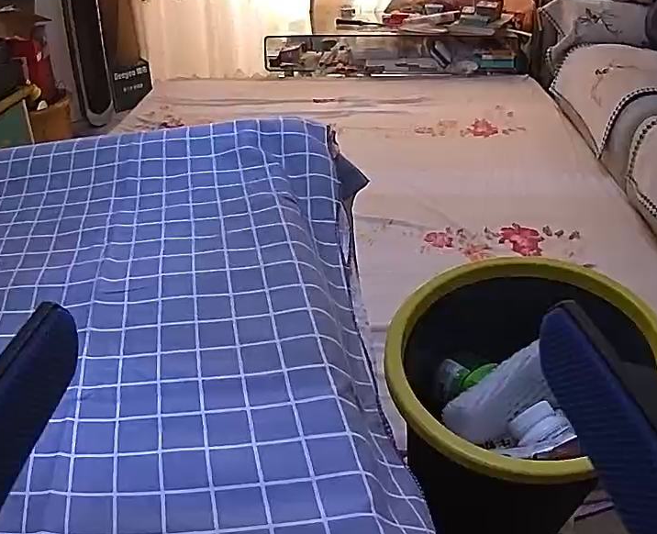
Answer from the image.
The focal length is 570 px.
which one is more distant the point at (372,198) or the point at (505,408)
point at (372,198)
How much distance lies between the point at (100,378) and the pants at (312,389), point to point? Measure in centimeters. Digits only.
Not in the image
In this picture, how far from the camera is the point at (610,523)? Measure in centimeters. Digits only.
89.9
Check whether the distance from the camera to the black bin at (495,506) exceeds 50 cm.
No
